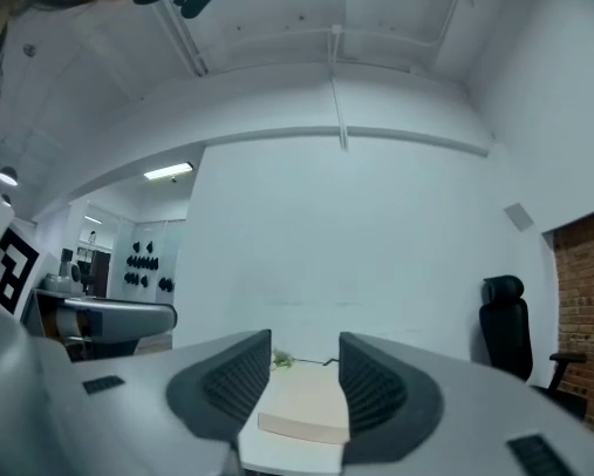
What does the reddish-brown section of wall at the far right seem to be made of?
Brick
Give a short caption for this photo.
Robot gripper's view of a white-walled room
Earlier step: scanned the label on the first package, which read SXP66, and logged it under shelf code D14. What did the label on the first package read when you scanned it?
The label on the first package read SXP66.
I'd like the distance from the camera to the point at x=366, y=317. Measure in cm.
78.7 cm.
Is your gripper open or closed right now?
Open
